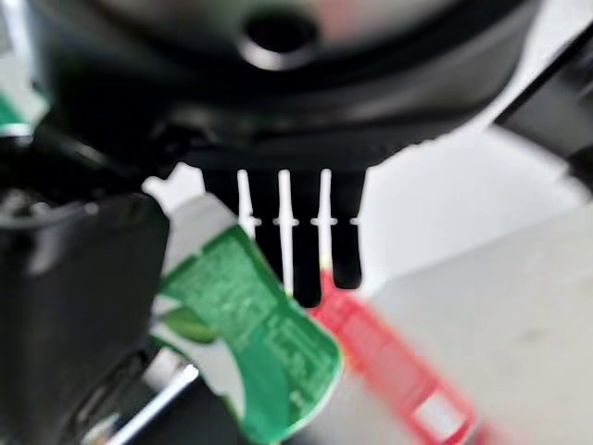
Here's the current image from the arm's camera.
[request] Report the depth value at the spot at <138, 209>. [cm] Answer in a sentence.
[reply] Relative to the camera, the spot at <138, 209> sits at a depth of 6cm.
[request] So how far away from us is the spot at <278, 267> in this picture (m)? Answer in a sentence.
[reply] From the viewpoint of this photo, the spot at <278, 267> is 0.12m away.
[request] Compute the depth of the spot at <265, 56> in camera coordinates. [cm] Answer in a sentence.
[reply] The distance between the lens and the spot at <265, 56> is 5cm.
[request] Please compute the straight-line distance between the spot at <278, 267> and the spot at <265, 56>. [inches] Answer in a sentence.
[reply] The spot at <278, 267> and the spot at <265, 56> are 3in apart.
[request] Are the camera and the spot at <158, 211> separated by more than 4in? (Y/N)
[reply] N
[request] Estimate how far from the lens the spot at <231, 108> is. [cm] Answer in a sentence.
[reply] The distance between the lens and the spot at <231, 108> is 6cm.
